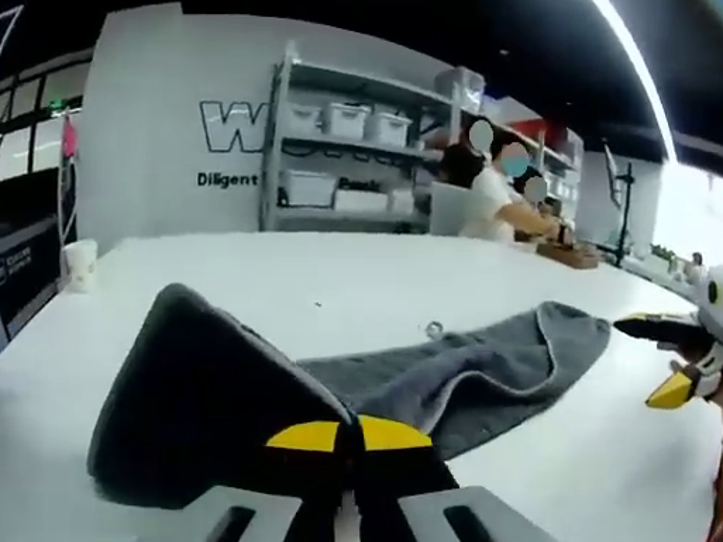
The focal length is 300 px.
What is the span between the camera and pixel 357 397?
22.8cm

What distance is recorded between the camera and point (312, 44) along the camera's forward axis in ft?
7.20

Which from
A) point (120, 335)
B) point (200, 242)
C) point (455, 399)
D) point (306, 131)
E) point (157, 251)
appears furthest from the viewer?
point (306, 131)

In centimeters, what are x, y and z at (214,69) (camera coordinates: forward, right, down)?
(190.2, -121.7, -175.4)

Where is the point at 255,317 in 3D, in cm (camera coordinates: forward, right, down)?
(37.7, -14.0, 6.1)

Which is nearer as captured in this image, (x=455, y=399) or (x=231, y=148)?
(x=455, y=399)

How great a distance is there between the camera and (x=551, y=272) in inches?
35.17

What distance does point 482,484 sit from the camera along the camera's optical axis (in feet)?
0.53

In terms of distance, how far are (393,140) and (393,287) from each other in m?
2.01

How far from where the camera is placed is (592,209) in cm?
403.4

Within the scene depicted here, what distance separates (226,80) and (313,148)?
1043 millimetres

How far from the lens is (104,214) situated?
67.26 inches

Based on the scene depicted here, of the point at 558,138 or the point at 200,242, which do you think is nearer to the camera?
the point at 200,242

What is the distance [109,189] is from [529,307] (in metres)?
2.70

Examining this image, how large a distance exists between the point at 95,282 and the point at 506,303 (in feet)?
2.64

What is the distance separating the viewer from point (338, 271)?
0.61m

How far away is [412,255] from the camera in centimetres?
82.7

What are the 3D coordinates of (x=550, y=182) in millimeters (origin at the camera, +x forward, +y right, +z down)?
(3447, 2642, -1268)

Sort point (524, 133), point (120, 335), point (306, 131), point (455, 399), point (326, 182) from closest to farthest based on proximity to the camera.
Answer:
point (455, 399) → point (120, 335) → point (306, 131) → point (326, 182) → point (524, 133)

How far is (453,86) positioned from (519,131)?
6.669ft

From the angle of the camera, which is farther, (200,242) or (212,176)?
(212,176)

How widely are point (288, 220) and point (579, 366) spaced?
2373mm

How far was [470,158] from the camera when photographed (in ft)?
6.31
